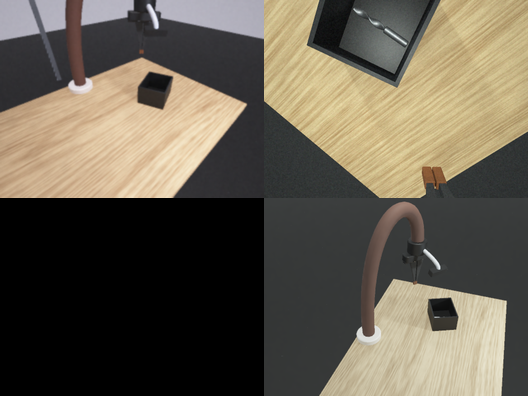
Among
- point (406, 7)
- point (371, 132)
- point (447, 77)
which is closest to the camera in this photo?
point (406, 7)

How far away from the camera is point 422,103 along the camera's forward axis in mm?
218

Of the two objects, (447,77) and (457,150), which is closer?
(447,77)

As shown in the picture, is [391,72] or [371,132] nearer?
[391,72]

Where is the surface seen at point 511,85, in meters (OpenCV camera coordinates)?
(0.175, -0.021, 0.212)

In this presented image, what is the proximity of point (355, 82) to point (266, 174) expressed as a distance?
5.601ft

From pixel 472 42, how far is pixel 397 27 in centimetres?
10.5

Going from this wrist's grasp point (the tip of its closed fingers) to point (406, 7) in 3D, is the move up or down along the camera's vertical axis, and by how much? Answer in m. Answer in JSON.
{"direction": "up", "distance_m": 0.173}

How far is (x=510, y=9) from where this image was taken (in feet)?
0.60

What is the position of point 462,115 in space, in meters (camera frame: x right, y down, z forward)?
(0.107, 0.026, 0.225)

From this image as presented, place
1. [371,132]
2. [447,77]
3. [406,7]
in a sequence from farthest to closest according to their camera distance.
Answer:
[371,132]
[447,77]
[406,7]

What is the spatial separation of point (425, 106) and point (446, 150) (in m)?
0.09

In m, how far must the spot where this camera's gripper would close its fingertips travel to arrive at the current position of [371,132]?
0.14

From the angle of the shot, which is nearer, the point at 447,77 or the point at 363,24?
the point at 363,24

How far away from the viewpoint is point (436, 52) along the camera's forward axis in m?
0.20

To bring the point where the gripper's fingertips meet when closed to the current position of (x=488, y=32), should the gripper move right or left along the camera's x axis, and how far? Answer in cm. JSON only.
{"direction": "right", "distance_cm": 9.7}

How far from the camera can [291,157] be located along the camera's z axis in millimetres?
1226

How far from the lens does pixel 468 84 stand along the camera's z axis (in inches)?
8.30

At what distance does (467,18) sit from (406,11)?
0.08m

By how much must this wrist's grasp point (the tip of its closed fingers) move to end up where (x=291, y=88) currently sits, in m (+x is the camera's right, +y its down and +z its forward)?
(-0.183, -0.074, 0.093)

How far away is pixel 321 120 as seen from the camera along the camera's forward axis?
0.734 ft

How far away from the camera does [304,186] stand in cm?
132.2

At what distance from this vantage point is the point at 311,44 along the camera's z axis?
5.03 inches

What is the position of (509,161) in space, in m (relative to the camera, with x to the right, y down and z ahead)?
(1.036, 0.574, 1.284)

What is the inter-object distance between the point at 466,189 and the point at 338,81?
5.515 ft

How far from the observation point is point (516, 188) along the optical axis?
1385 mm

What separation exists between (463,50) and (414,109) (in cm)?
10.9
